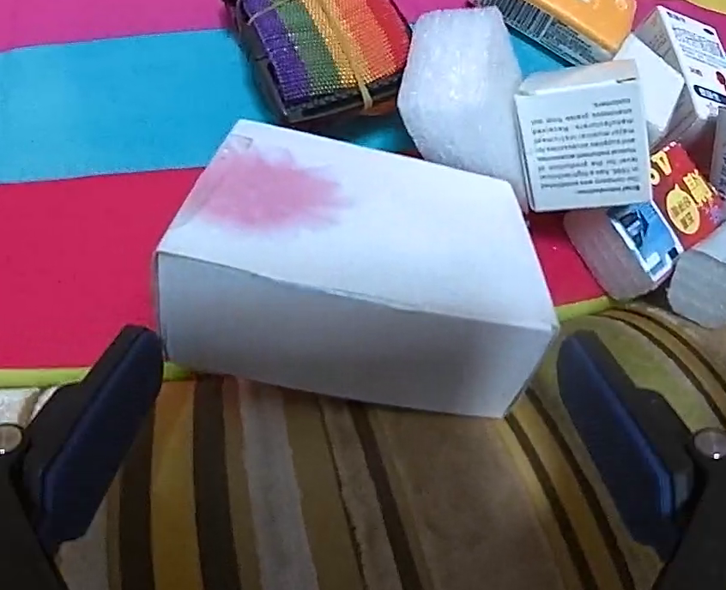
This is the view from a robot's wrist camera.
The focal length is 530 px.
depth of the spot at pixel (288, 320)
0.110 meters.

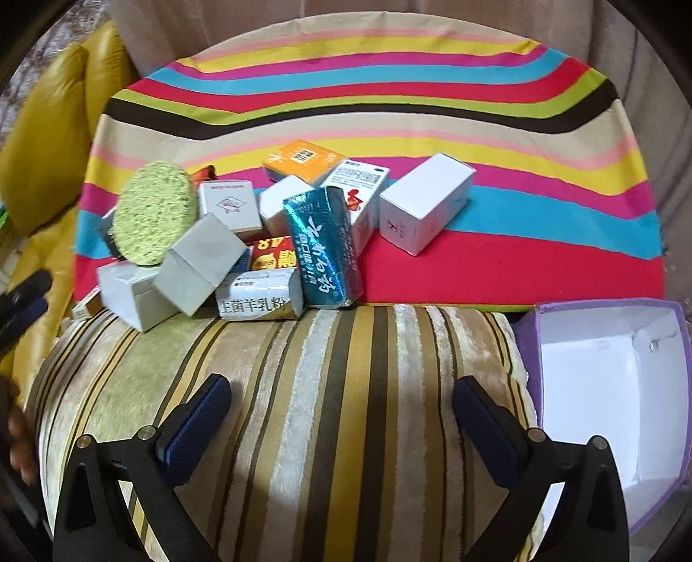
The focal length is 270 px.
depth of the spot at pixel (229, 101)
0.375 meters.

